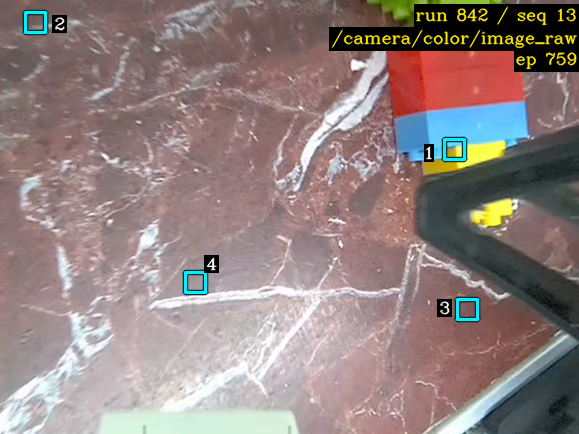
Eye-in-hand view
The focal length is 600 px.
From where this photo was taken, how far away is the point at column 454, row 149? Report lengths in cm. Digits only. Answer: 34.0
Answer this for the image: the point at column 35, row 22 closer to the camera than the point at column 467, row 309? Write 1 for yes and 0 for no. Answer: 1
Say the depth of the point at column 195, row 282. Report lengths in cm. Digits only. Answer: 31.2
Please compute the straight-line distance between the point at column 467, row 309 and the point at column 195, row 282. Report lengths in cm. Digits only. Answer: 17.1
